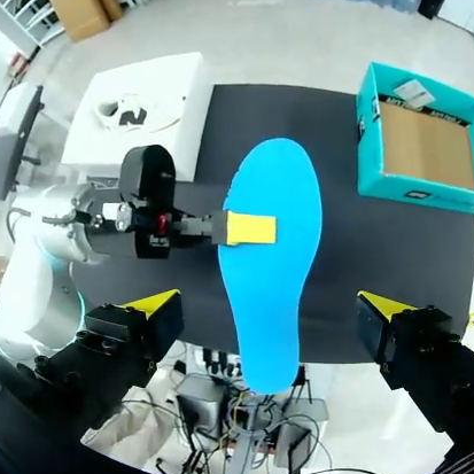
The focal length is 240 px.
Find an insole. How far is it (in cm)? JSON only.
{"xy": [274, 180], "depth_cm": 21.4}
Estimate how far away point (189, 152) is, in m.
0.541
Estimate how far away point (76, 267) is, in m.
0.567
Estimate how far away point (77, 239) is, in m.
0.188
